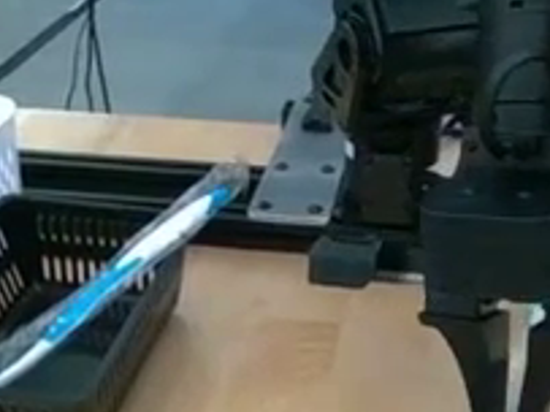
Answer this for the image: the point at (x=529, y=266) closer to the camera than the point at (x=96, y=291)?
Yes.

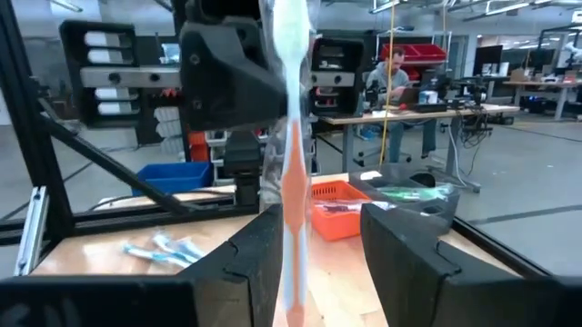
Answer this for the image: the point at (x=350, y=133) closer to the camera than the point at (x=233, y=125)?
No.

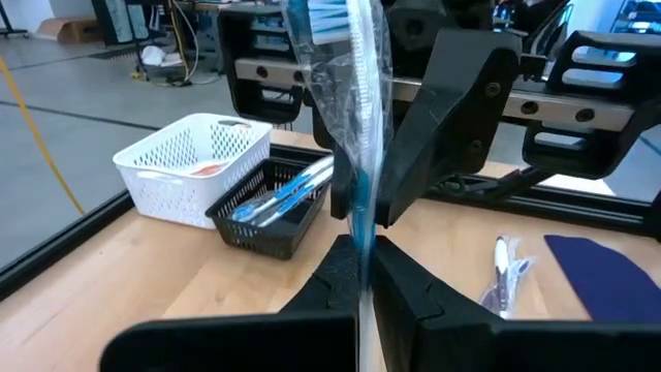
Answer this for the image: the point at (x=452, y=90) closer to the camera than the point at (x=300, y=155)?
Yes.

